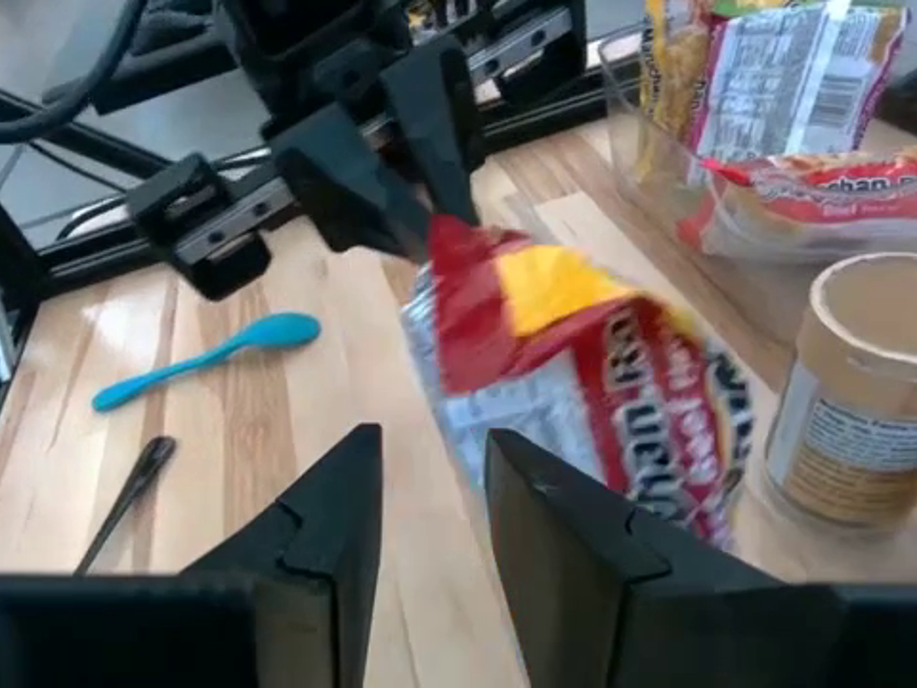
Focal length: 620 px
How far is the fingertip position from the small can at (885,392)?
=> 0.189 m
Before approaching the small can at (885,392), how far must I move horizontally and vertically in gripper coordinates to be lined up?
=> 0.161 m right, then 0.032 m down
